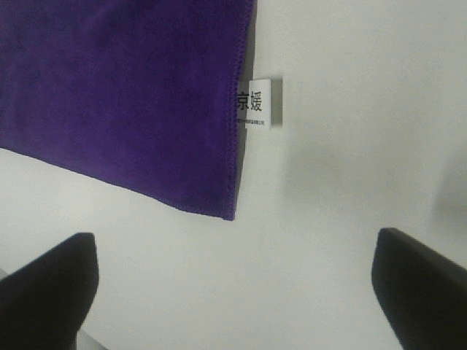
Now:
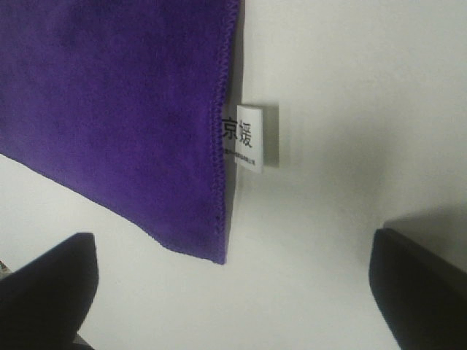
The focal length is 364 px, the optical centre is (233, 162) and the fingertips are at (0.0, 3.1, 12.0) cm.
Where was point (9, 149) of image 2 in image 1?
[25, 146]
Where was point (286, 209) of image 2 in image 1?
[287, 162]
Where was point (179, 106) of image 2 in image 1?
[199, 86]
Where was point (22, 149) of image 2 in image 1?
[40, 144]
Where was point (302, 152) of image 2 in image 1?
[303, 112]
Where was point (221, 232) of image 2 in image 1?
[232, 190]
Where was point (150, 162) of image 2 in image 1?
[169, 138]
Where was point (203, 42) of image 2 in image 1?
[224, 33]
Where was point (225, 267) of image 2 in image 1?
[233, 222]
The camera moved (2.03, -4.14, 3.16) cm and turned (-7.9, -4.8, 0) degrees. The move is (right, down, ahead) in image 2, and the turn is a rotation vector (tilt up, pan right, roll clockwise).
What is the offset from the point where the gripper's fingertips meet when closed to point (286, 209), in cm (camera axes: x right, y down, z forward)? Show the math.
Match in image 1: (287, 162)
Lens distortion: small
Corrected for the turn = (287, 162) rotated by (7.9, 4.8, 0) degrees = (319, 111)
Disparity in y = 111 - 209 = -98 px
Pixels from centre = 111 - 162 = -51 px
Depth = (focal length * move down - pixels from centre * move ahead) / disparity = (364 * (-4.14) - (-51) * 3.16) / (-98) = (-1506.96 - (-161.16)) / (-98) = -1345.8 / (-98) = 13.7 cm
Right of the camera = (x - centre x) * depth / focal length = (286 - 233) * 13.7 / 364 = 2.0 cm
Down from the camera = (y - centre y) * depth / focal length = (209 - 162) * 13.7 / 364 = 1.8 cm
Offset = (right, down, depth) - fingertips = (2.0, 1.8, 13.7) - (0.0, 3.1, 12.0) = (2.0, -1.3, 1.7) cm
Is that point where the fingertips would close? no
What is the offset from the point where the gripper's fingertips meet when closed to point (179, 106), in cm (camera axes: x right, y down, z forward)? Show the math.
Match in image 1: (199, 86)
Lens distortion: small
Corrected for the turn = (199, 86) rotated by (7.9, 4.8, 0) degrees = (229, 32)
Disparity in y = 32 - 106 = -74 px
Pixels from centre = 32 - 162 = -130 px
Depth = (focal length * move down - pixels from centre * move ahead) / disparity = (364 * (-4.14) - (-130) * 3.16) / (-74) = (-1506.96 - (-410.8)) / (-74) = -1096.16 / (-74) = 14.8 cm
Right of the camera = (x - centre x) * depth / focal length = (179 - 233) * 14.8 / 364 = -2.2 cm
Down from the camera = (y - centre y) * depth / focal length = (106 - 162) * 14.8 / 364 = -2.3 cm
Offset = (right, down, depth) - fingertips = (-2.2, -2.3, 14.8) - (0.0, 3.1, 12.0) = (-2.2, -5.4, 2.8) cm
Is that point where the fingertips would close? no
